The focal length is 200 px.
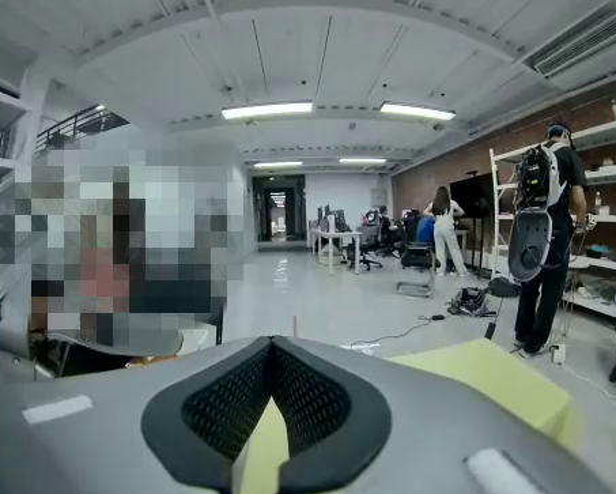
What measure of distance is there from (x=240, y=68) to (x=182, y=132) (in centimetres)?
170.6

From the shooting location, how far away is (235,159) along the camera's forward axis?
430.2cm

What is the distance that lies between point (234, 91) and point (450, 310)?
382.3 cm

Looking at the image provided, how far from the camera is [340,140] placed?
457.7 cm

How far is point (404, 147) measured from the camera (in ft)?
16.434

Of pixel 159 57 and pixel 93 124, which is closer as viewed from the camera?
pixel 159 57

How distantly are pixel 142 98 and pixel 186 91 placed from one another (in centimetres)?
71.6

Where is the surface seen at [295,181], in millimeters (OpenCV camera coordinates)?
(-302, -1752, 5365)

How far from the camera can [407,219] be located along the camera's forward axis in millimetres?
3923

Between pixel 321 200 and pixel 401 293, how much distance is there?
3.432 meters

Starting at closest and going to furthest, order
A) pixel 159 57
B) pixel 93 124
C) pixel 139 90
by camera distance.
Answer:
pixel 159 57 → pixel 139 90 → pixel 93 124

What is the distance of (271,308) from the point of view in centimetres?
229.7

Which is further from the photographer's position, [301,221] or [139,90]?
[301,221]

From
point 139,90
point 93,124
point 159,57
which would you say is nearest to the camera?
point 159,57

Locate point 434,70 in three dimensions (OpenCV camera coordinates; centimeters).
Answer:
(173.4, -220.8, 198.3)

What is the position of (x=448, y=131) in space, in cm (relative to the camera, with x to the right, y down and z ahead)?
(314.4, -242.8, 379.1)

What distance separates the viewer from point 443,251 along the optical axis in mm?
3421

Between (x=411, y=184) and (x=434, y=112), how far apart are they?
3221 mm

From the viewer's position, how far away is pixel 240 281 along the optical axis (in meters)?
3.297

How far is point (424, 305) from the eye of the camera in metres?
2.247

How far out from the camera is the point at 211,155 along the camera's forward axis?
403.2 cm

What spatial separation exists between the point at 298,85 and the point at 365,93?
1.019 meters

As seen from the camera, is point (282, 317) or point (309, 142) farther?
point (309, 142)
